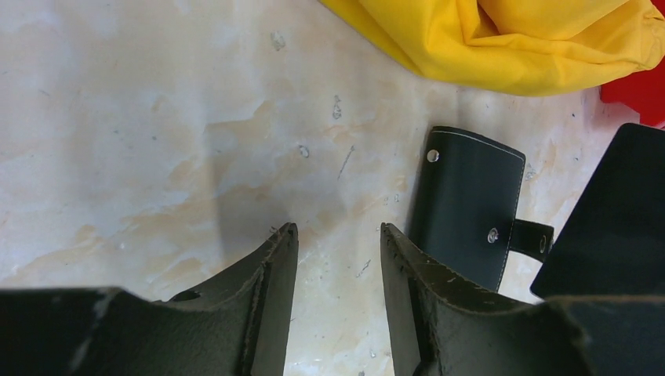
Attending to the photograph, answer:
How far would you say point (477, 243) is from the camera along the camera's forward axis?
19.0cm

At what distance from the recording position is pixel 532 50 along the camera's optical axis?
160mm

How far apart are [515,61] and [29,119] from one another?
18.7cm

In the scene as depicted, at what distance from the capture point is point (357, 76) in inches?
6.24

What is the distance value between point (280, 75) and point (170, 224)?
74 millimetres

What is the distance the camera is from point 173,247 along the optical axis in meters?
0.131

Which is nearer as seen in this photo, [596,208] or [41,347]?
[41,347]

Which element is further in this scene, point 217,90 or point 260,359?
point 217,90

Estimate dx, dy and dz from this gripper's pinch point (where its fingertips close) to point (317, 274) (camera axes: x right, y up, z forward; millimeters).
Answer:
(-10, -22, 14)

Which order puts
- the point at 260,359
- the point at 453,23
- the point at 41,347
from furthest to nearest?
the point at 453,23, the point at 260,359, the point at 41,347

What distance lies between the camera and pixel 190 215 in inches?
5.22

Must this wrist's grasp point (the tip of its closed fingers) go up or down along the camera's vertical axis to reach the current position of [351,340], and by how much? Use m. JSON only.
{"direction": "down", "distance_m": 0.061}

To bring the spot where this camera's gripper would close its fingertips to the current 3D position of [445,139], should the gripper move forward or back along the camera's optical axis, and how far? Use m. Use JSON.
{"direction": "forward", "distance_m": 0.023}

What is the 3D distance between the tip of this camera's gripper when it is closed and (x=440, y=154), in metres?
0.068

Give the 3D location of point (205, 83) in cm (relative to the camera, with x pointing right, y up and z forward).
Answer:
(-5.1, 4.0, 12.8)

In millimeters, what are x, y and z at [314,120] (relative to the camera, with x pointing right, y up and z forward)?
(-10, 30, 151)

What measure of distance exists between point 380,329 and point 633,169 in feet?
0.445

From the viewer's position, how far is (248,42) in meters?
0.134

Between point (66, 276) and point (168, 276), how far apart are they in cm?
3.2

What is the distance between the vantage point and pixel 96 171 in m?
0.116

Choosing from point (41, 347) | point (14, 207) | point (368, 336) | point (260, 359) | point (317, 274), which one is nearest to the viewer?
point (41, 347)

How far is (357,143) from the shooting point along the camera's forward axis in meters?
0.164

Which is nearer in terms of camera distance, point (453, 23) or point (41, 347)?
point (41, 347)

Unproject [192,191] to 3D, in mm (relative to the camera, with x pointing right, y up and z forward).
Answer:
(-57, -1, 131)

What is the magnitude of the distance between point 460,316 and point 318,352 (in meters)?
0.139

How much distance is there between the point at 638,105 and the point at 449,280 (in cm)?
25.2

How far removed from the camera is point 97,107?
0.114m
